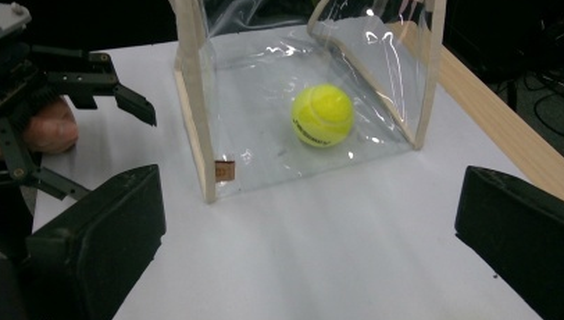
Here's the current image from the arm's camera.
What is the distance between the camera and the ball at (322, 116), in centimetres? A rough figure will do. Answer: Roughly 30 cm.
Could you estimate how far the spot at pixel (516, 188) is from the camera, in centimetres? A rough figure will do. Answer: Roughly 7 cm.
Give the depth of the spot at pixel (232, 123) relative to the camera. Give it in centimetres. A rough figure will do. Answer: Roughly 36 cm.
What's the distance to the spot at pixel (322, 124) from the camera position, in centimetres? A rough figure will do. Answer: Roughly 30 cm.
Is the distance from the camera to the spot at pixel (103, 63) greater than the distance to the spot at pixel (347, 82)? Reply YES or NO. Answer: NO.
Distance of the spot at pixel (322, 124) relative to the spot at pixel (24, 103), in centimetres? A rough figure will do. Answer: Roughly 25 cm.
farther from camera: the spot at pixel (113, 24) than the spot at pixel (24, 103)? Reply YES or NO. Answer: YES.
